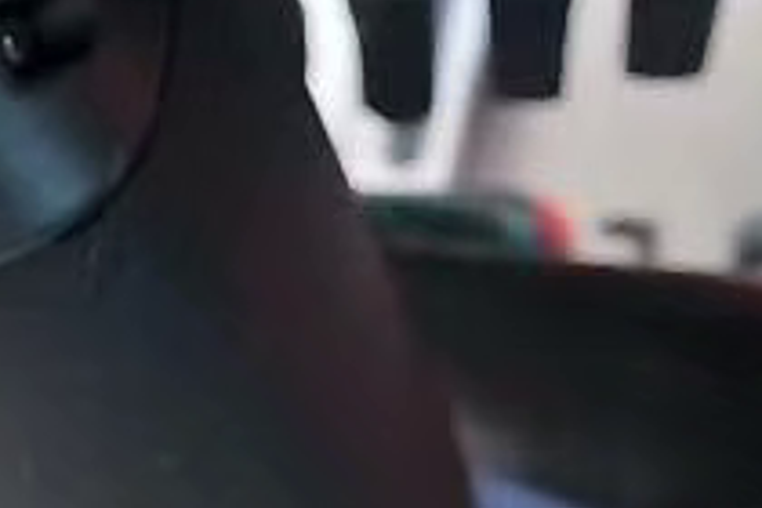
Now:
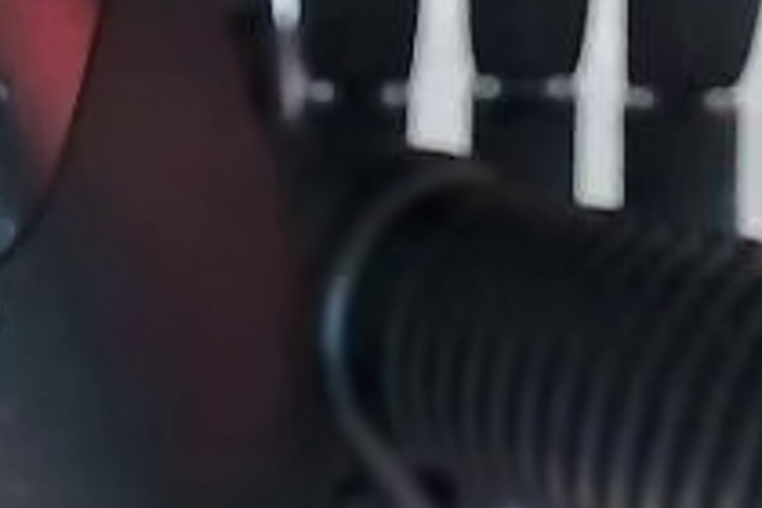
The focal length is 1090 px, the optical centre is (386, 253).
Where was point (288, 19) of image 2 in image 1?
hidden
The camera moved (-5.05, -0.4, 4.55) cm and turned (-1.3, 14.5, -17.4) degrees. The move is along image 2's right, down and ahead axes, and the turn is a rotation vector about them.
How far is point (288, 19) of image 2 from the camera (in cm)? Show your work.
In image 1: hidden, so can't triangulate
Depth ≈ 11.3 cm
